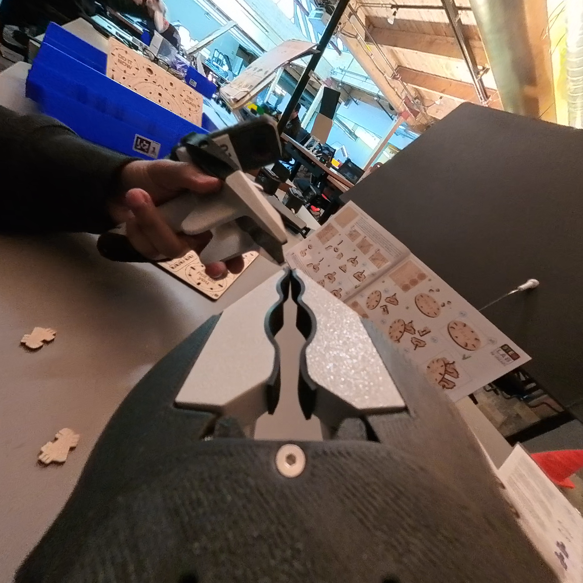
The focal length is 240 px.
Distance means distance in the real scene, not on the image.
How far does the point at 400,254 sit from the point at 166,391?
14.42 inches

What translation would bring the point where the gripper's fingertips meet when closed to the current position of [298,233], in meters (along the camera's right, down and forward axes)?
(0.019, -0.141, 0.502)

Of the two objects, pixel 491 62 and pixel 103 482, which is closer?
pixel 103 482

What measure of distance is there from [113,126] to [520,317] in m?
0.649

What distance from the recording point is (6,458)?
0.411 feet

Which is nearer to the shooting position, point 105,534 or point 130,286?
point 105,534

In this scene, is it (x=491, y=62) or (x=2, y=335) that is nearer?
(x=2, y=335)

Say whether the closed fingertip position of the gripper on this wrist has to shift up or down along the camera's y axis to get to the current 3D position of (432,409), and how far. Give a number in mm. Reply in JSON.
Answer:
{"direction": "down", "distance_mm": 45}

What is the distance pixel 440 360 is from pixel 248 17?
7033 mm

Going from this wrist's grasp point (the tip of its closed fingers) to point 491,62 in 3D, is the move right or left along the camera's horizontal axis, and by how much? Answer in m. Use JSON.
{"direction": "right", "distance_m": 2.159}

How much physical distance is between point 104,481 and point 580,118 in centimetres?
471.2

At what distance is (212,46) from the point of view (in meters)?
4.924

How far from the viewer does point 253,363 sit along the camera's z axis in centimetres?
7.5

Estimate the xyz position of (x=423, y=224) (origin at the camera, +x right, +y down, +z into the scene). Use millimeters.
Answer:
(210, -107, 391)

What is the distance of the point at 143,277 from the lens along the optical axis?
26.1 cm

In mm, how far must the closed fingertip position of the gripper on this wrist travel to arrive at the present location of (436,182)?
396

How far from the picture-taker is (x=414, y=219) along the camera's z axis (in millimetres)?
401

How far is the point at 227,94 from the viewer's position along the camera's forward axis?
1153 mm

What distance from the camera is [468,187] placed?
0.381 meters

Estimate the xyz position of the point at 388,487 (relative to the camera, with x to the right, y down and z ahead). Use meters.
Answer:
(0.018, 0.037, 0.046)

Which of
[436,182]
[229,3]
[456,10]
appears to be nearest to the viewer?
[436,182]

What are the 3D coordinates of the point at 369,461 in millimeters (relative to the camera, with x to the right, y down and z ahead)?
(16, 35, 50)

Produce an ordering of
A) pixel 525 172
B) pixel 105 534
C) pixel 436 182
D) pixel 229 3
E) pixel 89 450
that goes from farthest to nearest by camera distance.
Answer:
pixel 229 3 > pixel 436 182 > pixel 525 172 > pixel 89 450 > pixel 105 534

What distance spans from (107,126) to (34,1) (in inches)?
70.32

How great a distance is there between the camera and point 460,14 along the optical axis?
3434 millimetres

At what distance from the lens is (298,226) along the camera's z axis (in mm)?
627

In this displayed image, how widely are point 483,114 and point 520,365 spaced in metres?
0.431
